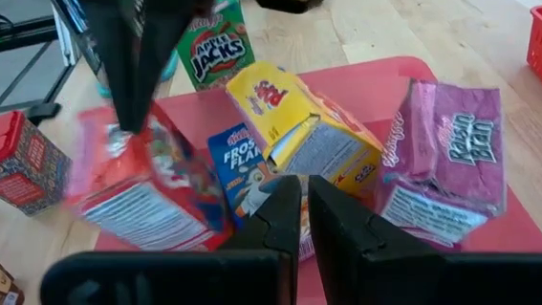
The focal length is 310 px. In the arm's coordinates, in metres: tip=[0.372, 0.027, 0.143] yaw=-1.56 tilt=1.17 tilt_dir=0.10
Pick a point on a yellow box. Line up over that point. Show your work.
Yellow box: at (297, 124)
Where the gripper would land: below the image
Offset right in the image ≈ 0.000 m
Offset up in the image ≈ 0.052 m
Image right, in the arm's axes = (cos(yaw), sin(yaw)) = (cos(-1.56), sin(-1.56)) = (0.011, -1.000)
Image up, in the arm's axes = (-sin(yaw), cos(yaw)) = (1.000, 0.011)
Move = offset right · image right + offset up · image up = 0.000 · (0.011, -1.000) + 0.052 · (1.000, 0.011) = (0.052, 0.001) m
Goal = tip + move = (0.372, 0.027) + (0.052, 0.001) = (0.424, 0.028) m
Distance to move = √(0.052² + 0.001²) = 0.052 m
Already lined up (within 0.02 m)? 0.052 ≥ 0.02, so no
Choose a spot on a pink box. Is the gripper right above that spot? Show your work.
Pink box: at (451, 156)
Where the gripper would land: below the image
Offset right in the image ≈ 0.064 m
Offset up in the image ≈ 0.022 m
Image right, in the arm's axes = (cos(yaw), sin(yaw)) = (cos(-1.56), sin(-1.56)) = (0.011, -1.000)
Image up, in the arm's axes = (-sin(yaw), cos(yaw)) = (1.000, 0.011)
Move = offset right · image right + offset up · image up = 0.064 · (0.011, -1.000) + 0.022 · (1.000, 0.011) = (0.023, -0.064) m
Goal = tip + move = (0.372, 0.027) + (0.023, -0.064) = (0.395, -0.037) m
Distance to move = √(0.023² + (-0.064)²) = 0.068 m
Lined up (within 0.02 m)? 0.068 ≥ 0.02, so no
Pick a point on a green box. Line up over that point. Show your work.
Green box: at (214, 47)
Where the gripper would land: below the image
Offset right in the image ≈ -0.079 m
Offset up in the image ≈ 0.216 m
Image right, in the arm's axes = (cos(yaw), sin(yaw)) = (cos(-1.56), sin(-1.56)) = (0.011, -1.000)
Image up, in the arm's axes = (-sin(yaw), cos(yaw)) = (1.000, 0.011)
Move = offset right · image right + offset up · image up = -0.079 · (0.011, -1.000) + 0.216 · (1.000, 0.011) = (0.215, 0.081) m
Goal = tip + move = (0.372, 0.027) + (0.215, 0.081) = (0.587, 0.108) m
Distance to move = √(0.215² + 0.081²) = 0.230 m
Already lined up (within 0.02 m)? 0.230 ≥ 0.02, so no
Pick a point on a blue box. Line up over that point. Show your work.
Blue box: at (239, 167)
Where the gripper would land: below the image
Offset right in the image ≈ -0.056 m
Offset up in the image ≈ 0.094 m
Image right, in the arm's axes = (cos(yaw), sin(yaw)) = (cos(-1.56), sin(-1.56)) = (0.011, -1.000)
Image up, in the arm's axes = (-sin(yaw), cos(yaw)) = (1.000, 0.011)
Move = offset right · image right + offset up · image up = -0.056 · (0.011, -1.000) + 0.094 · (1.000, 0.011) = (0.093, 0.057) m
Goal = tip + move = (0.372, 0.027) + (0.093, 0.057) = (0.465, 0.084) m
Distance to move = √(0.093² + 0.057²) = 0.109 m
Already lined up (within 0.02 m)? 0.109 ≥ 0.02, so no
